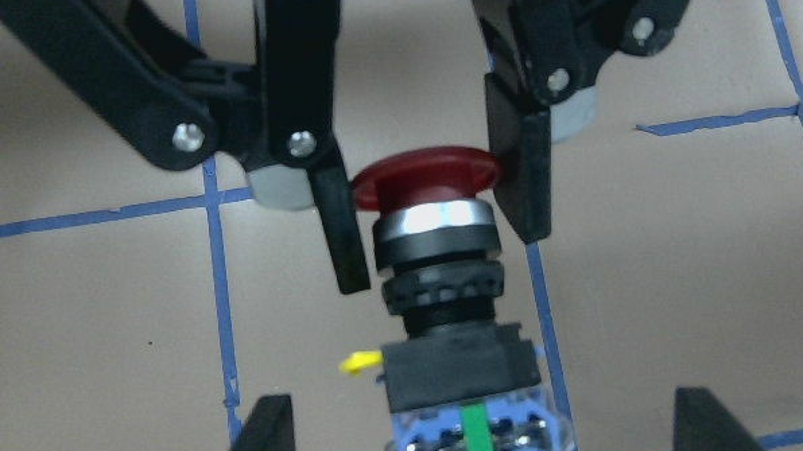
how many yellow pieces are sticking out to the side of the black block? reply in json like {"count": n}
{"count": 1}
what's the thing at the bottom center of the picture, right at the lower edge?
it's a blue and white patterned piece with a green stripe down the middle.
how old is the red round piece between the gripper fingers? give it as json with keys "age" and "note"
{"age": null, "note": "can't tell its age from a photo"}
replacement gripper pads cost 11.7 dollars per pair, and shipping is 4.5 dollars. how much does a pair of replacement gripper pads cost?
11.7 dollars
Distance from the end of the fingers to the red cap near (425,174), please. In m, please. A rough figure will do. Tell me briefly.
About 0.06 metres from the red cap near (425,174).
